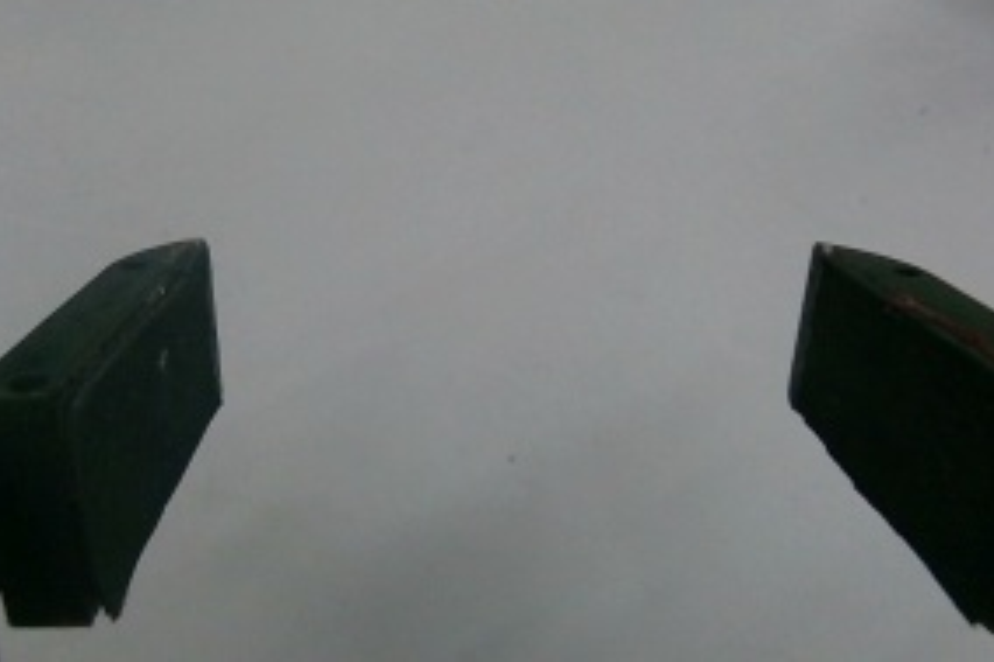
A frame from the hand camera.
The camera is fifteen centimetres above the tabletop.
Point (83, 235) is zero centimetres above the tabletop.
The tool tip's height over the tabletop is seven centimetres.
